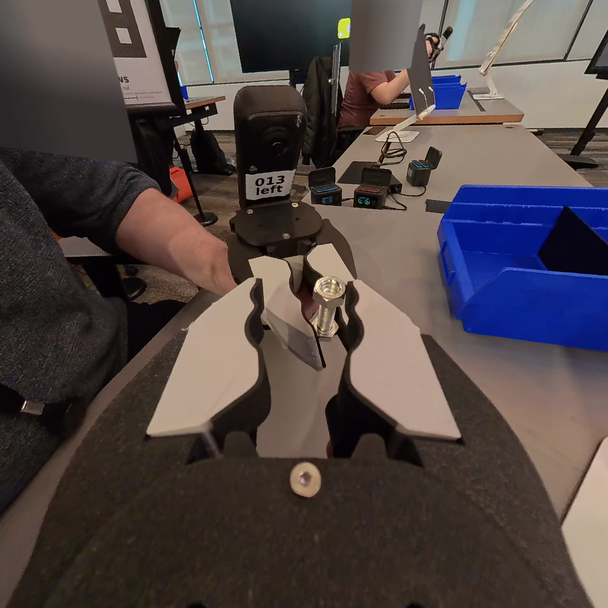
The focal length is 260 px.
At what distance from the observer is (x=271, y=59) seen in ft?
9.827

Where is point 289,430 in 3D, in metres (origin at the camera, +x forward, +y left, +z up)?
(0.235, 0.014, -0.116)

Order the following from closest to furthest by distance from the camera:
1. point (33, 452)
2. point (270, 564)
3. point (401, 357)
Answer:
point (270, 564), point (401, 357), point (33, 452)

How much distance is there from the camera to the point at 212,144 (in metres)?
3.052

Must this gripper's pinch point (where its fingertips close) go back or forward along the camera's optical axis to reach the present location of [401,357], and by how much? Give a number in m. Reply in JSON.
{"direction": "back", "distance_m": 0.061}

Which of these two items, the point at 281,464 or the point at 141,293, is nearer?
the point at 281,464

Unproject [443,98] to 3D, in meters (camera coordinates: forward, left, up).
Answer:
(1.487, -0.813, 1.197)

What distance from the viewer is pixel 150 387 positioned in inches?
2.77

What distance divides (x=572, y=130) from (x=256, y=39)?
4.435m

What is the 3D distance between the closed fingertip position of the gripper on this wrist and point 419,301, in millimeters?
258

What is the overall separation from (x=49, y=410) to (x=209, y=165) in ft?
11.970

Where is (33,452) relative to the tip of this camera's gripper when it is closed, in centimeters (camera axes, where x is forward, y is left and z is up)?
(6.9, 22.5, -13.4)

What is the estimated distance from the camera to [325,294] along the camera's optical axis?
0.440 feet

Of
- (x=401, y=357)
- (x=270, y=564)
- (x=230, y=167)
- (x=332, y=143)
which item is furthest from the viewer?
(x=230, y=167)

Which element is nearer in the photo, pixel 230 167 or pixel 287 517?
pixel 287 517

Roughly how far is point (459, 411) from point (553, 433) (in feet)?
0.810

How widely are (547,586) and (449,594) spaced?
0.018m

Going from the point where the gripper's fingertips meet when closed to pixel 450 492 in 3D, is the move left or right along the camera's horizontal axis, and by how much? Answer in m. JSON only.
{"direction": "right", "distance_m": 0.026}

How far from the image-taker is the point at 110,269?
0.462 meters

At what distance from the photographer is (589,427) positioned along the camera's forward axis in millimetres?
221

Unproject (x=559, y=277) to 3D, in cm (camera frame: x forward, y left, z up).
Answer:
(21.7, -21.7, 2.2)

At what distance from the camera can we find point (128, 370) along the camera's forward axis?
11.51 inches

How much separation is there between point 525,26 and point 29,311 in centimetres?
544.9

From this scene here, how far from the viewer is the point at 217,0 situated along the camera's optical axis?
381.5cm

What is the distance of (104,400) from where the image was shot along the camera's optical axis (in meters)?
0.267

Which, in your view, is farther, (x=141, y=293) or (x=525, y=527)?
(x=141, y=293)

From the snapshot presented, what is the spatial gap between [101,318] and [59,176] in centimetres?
16.1
